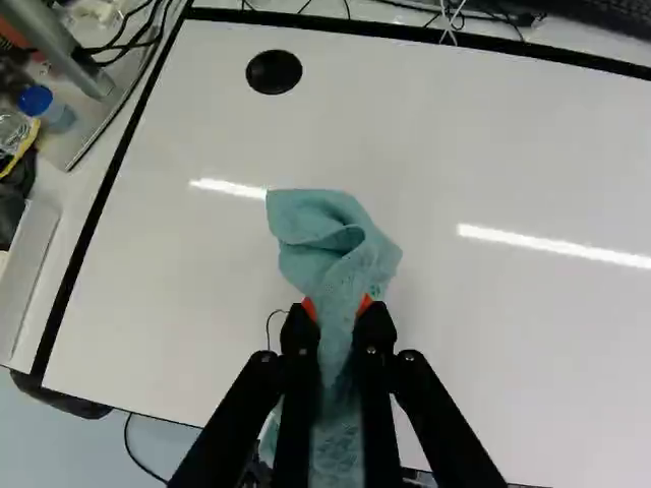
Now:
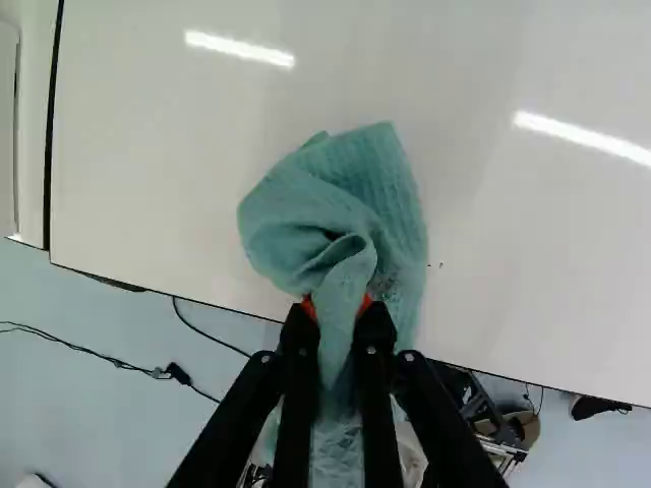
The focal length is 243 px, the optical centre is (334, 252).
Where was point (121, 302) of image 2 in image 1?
[66, 434]
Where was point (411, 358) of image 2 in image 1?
on the gripper
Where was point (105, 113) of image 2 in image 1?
[118, 279]
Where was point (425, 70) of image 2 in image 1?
hidden
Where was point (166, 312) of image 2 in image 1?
[117, 443]
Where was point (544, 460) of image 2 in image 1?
out of view
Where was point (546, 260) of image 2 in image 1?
hidden
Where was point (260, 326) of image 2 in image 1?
hidden
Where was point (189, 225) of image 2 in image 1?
[161, 353]
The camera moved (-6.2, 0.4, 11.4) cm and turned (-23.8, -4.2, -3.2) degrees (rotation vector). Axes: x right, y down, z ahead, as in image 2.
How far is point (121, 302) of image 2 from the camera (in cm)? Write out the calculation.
Match in image 1: (66, 434)
Lens distortion: too large to triangulate
Depth: about 112.9 cm
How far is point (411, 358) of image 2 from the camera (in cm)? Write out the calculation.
Match in image 1: it moves with the camera, so can't triangulate
Depth: about 12.1 cm
